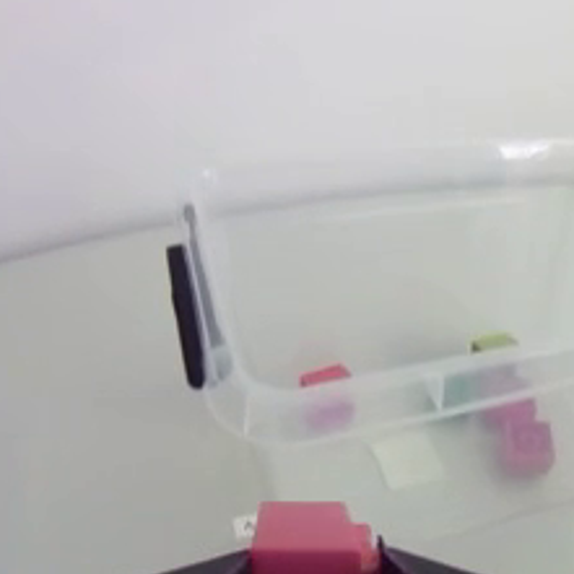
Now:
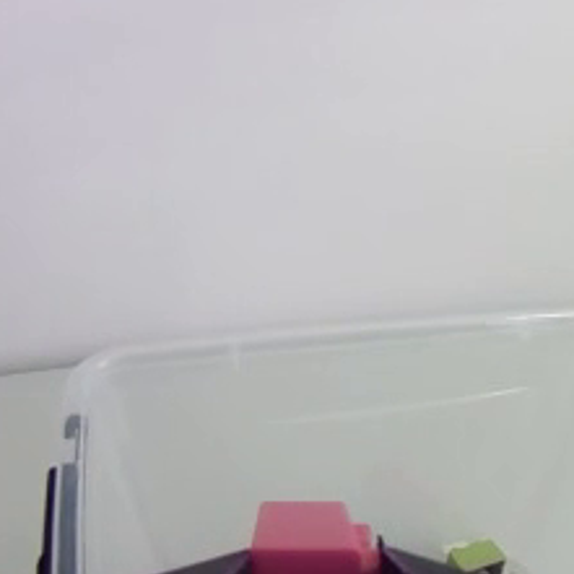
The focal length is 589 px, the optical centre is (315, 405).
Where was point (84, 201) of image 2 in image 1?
[137, 89]
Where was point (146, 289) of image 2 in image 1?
[195, 162]
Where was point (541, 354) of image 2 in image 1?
[532, 173]
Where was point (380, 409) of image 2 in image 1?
[408, 212]
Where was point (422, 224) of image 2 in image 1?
[432, 96]
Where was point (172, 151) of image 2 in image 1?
[213, 43]
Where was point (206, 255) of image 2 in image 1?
[246, 129]
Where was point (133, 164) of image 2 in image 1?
[179, 55]
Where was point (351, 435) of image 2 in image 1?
[387, 233]
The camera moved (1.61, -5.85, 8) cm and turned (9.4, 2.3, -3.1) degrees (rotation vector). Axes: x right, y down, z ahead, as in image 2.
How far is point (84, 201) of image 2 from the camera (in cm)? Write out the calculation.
Same point in image 1: (137, 89)
Lens distortion: too large to triangulate
Depth ≈ 44.1 cm
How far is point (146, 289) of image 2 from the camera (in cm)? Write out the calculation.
Same point in image 1: (195, 162)
Lens distortion: too large to triangulate
Depth ≈ 50.8 cm
